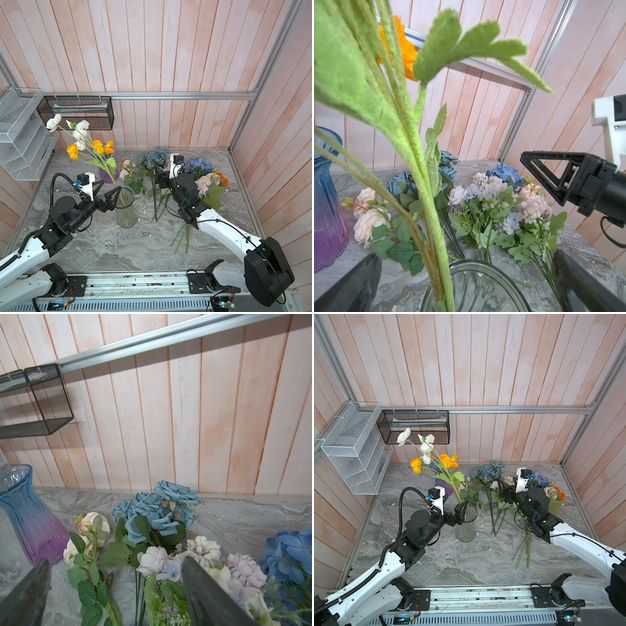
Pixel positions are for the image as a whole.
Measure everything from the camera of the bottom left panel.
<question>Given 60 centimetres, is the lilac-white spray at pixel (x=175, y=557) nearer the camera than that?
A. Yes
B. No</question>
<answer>A. Yes</answer>
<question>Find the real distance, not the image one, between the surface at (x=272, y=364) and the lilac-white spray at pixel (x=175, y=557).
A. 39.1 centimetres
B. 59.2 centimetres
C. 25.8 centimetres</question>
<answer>A. 39.1 centimetres</answer>
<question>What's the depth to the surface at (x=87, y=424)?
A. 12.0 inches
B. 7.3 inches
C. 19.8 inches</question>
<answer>C. 19.8 inches</answer>
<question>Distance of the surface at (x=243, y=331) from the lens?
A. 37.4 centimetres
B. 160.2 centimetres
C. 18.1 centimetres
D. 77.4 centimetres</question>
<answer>A. 37.4 centimetres</answer>
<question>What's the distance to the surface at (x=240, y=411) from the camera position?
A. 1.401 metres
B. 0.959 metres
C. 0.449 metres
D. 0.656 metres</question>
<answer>C. 0.449 metres</answer>
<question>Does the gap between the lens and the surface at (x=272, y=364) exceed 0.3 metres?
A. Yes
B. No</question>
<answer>A. Yes</answer>
